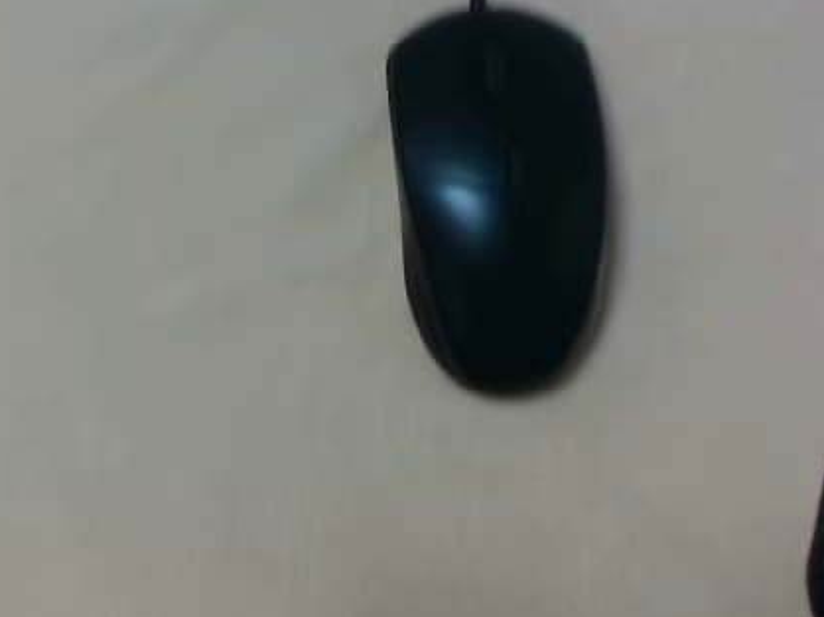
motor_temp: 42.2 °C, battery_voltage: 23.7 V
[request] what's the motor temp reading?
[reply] 42.2 °C
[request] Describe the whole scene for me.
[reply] A black wired computer mouse sits on a plain, pale surface, with its cable running out of the top of the frame. Light makes a bluish-white glare on its shell. A dark shape pokes in at the lower right edge, and the image is a bit blurry.
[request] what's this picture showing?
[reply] A slightly blurry view of a black corded computer mouse on a pale surface.
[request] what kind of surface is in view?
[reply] It's a plain, light greyish-beige surface.
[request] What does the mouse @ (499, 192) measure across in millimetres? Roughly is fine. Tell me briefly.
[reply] Just about 56 mm.
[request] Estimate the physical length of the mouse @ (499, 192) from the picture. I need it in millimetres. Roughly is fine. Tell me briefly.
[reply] around 110 mm
